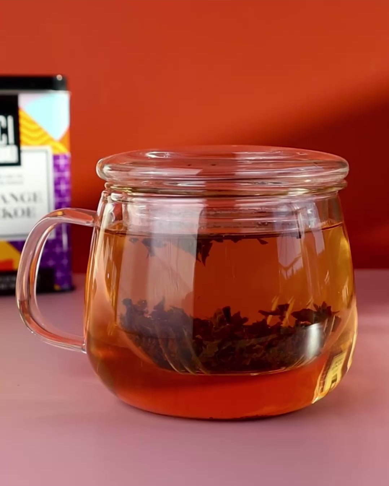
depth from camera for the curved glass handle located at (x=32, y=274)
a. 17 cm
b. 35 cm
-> b. 35 cm
